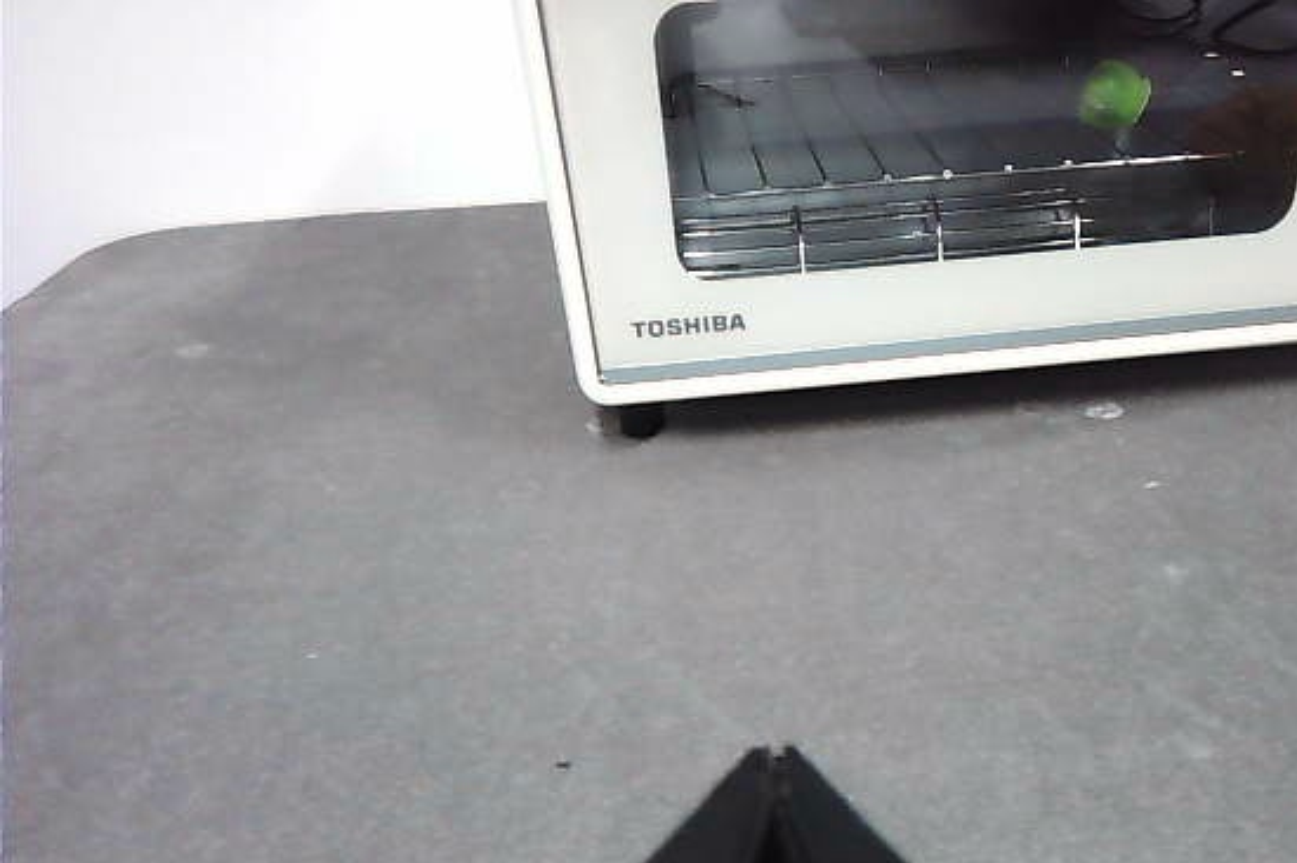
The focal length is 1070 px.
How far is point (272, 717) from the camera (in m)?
0.31
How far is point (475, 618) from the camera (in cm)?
34.3
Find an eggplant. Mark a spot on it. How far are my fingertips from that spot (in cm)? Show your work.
Where the fingertips would meet: pixel (781, 825), depth ≈ 12.3 cm
Eggplant: pixel (1111, 93), depth ≈ 36.5 cm
Forward = object depth - fingertip depth = 36.5 - 12.3 = 24.2 cm
Right of the fingertips ≈ 11.4 cm
Down from the fingertips ≈ -19.1 cm
Total distance = sqrt(forward^2 + right^2 + down^2) = sqrt(24.2^2 + 11.4^2 + (-19.1)^2) = 32.9 cm
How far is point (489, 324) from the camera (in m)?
0.55
